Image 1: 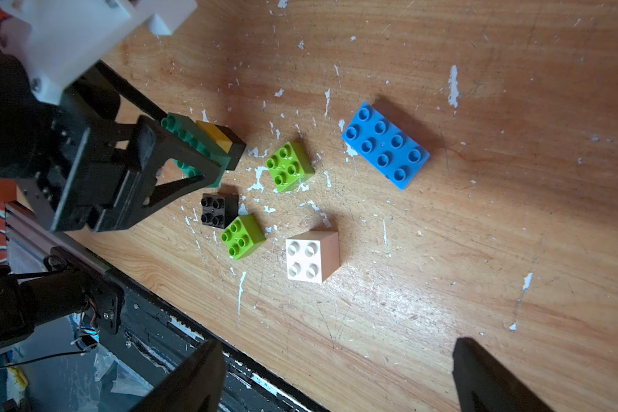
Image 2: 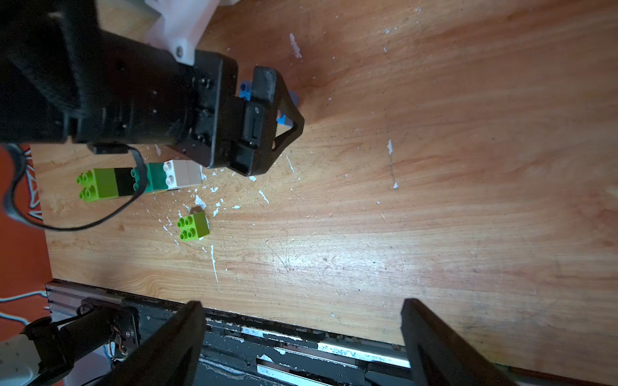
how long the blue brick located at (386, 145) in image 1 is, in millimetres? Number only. 64
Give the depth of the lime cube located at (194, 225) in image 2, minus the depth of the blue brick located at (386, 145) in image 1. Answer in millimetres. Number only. 98
